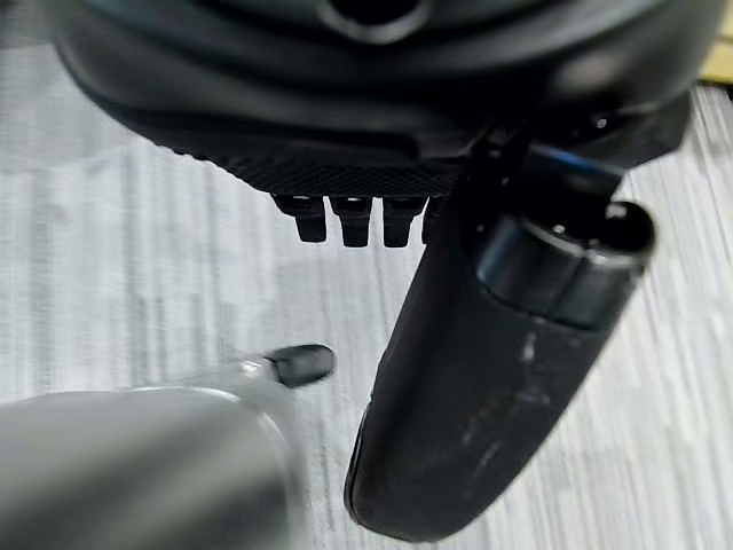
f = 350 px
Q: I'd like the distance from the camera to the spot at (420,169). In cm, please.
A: 6.4 centimetres
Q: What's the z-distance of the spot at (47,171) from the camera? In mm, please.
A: 540 millimetres
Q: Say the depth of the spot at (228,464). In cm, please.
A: 17.2 centimetres
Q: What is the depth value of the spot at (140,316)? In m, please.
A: 0.541 metres
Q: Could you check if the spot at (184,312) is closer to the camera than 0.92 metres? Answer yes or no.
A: yes
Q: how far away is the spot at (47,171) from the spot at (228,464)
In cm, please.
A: 64.9 centimetres
